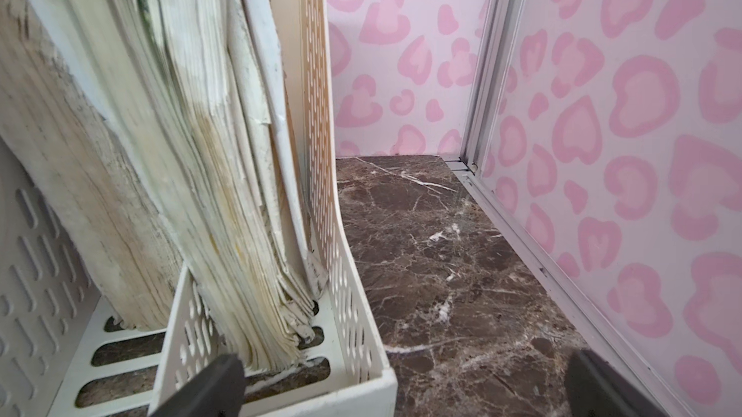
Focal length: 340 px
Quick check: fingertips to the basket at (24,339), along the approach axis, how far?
~2.1 in.

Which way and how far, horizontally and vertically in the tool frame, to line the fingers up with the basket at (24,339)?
Left by 7.5 in / down by 2.1 in.

